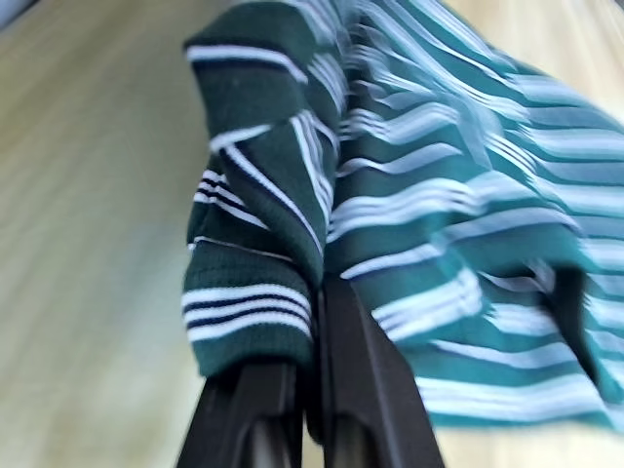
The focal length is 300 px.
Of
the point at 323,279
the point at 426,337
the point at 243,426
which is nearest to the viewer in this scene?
the point at 243,426

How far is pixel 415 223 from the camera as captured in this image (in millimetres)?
113

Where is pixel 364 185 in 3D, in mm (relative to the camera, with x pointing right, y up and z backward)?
(20, 25, -114)

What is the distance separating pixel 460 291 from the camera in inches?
4.44

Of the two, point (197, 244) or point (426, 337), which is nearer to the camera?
point (197, 244)

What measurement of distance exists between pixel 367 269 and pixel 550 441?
0.103 meters

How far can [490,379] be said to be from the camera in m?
0.115

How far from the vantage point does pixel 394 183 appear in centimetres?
11.8

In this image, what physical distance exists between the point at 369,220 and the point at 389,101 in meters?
0.067

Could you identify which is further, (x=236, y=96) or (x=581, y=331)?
(x=581, y=331)

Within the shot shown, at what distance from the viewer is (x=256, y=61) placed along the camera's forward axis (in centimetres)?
8.9

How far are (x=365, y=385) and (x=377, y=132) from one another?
106 mm

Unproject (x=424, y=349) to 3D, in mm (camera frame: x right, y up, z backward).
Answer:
(41, -35, -108)

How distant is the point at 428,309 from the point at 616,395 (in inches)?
3.80

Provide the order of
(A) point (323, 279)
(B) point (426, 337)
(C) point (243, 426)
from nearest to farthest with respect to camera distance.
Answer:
(C) point (243, 426) < (A) point (323, 279) < (B) point (426, 337)

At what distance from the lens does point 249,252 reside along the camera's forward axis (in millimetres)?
71

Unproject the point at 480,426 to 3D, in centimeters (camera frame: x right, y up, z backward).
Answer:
(6.1, -6.4, -10.9)

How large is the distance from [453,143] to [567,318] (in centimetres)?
9.3

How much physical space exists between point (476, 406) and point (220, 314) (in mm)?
104

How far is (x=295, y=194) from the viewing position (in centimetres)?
7.8

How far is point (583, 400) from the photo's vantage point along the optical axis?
4.68 inches

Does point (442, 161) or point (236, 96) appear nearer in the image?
point (236, 96)

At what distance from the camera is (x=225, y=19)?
0.092 meters
